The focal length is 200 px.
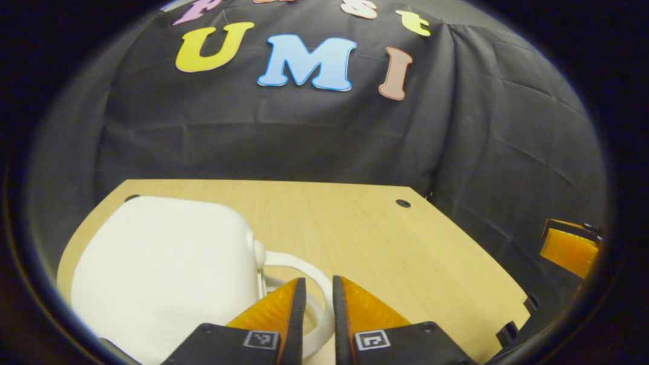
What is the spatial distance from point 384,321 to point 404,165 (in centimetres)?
103.7

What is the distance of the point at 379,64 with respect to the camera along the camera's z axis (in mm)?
731

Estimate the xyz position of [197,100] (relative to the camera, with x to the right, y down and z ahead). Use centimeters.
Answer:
(-55.5, -43.3, 65.4)

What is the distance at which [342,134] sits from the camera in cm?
86.8

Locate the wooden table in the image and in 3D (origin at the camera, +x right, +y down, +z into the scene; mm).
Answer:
(392,243), at (172, 172, 443)

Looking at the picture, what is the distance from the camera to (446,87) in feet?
2.532

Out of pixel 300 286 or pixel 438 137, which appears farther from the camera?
pixel 438 137

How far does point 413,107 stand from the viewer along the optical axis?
2.807 feet

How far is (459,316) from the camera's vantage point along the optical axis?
0.225 meters

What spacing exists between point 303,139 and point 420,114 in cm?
60.9

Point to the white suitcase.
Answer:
(165, 274)

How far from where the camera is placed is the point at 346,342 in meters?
0.061

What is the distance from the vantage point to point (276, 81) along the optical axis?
706mm

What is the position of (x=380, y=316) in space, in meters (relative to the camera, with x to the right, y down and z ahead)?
(0.033, 0.085, 0.080)

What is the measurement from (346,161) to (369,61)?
58.3 cm

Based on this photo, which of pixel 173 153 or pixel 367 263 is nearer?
pixel 367 263

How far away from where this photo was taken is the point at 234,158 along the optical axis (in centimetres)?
81.2

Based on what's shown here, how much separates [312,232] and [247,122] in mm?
618
